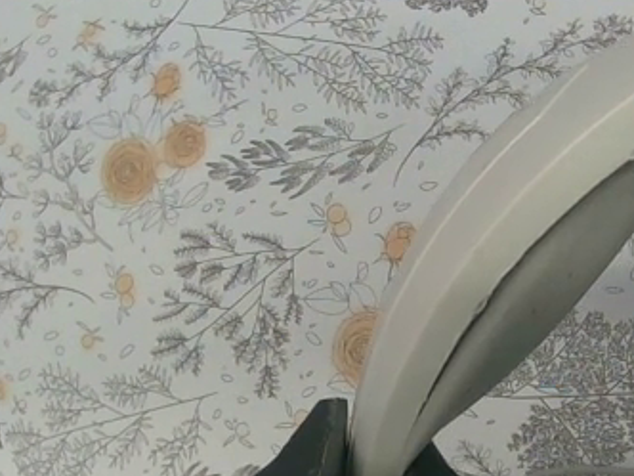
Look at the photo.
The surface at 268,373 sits 40 cm from the camera.
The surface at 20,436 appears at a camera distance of 47 cm.
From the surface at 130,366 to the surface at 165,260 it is 6 cm.
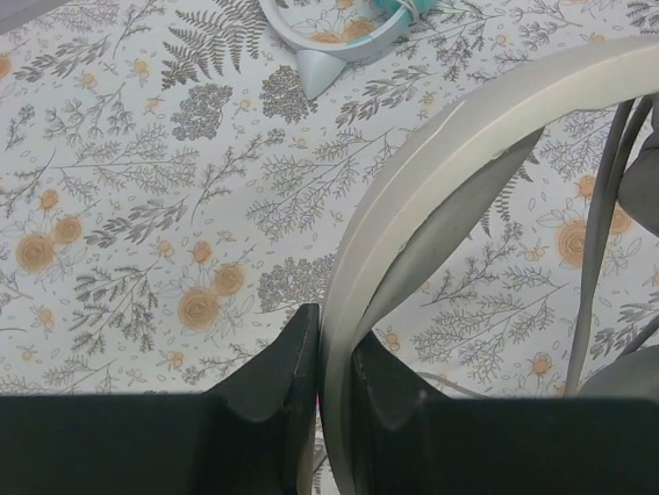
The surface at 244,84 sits 47 cm from the camera.
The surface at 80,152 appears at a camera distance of 48 cm.
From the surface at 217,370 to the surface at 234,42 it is 33 cm.
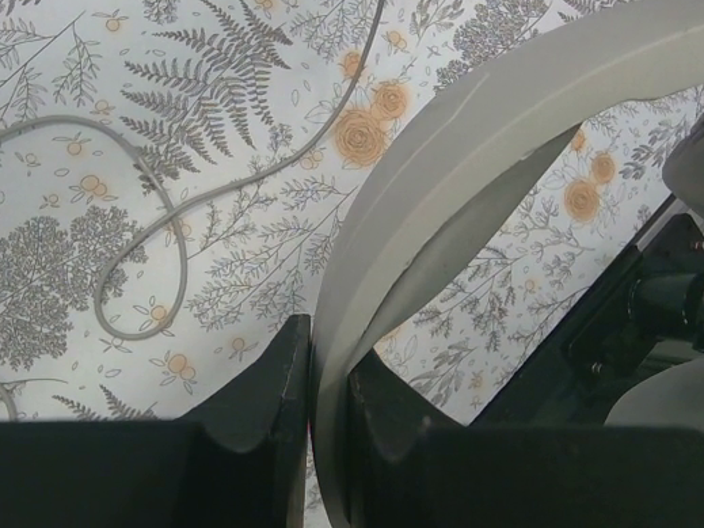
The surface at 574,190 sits 49 cm from the camera.
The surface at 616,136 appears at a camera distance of 51 cm.
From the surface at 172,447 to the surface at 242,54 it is 39 cm.
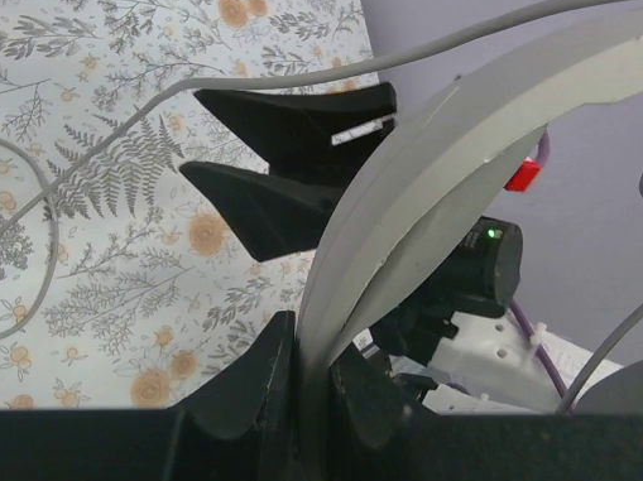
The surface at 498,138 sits 9 cm from the camera.
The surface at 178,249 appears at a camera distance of 52 cm.
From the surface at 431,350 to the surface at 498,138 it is 33 cm.
